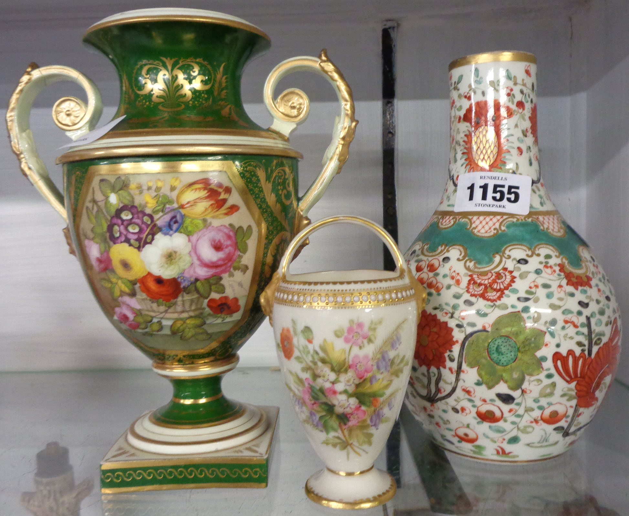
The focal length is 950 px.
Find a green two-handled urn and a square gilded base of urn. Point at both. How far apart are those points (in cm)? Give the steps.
Green two-handled urn: pixel (180, 224), depth ≈ 51.8 cm
Square gilded base of urn: pixel (189, 467), depth ≈ 53.6 cm
Offset in the image plane ≈ 13.6 cm
Depth offset = 53.6 - 51.8 = 1.8 cm
Total distance = √(offset in the image plane² + depth offset²) = √(13.6² + 1.8²) = 13.7 cm
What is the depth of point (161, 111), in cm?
54.6
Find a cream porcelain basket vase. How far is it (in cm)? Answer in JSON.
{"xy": [346, 364], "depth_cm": 48.5}
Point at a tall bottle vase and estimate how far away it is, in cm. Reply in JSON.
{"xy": [506, 284], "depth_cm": 51.2}
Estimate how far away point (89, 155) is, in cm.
52.4
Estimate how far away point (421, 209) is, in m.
0.723
